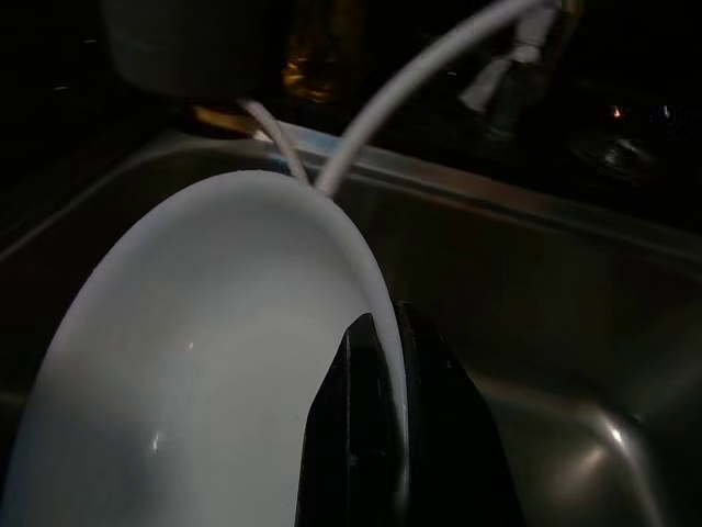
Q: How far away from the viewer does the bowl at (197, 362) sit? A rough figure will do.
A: The bowl at (197, 362) is at a depth of 15 centimetres.
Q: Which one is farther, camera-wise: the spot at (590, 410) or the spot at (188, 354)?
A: Of the spot at (590, 410) and the spot at (188, 354), the more remote from the camera is the spot at (590, 410).
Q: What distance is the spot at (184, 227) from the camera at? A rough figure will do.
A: The photo places the spot at (184, 227) at a depth of 14 centimetres.
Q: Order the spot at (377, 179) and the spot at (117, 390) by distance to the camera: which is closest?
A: In this photo, of the spot at (377, 179) and the spot at (117, 390), the one closer to the camera is the spot at (117, 390).
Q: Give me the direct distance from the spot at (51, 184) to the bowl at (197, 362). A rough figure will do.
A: From the spot at (51, 184) to the bowl at (197, 362) it is 16 centimetres.
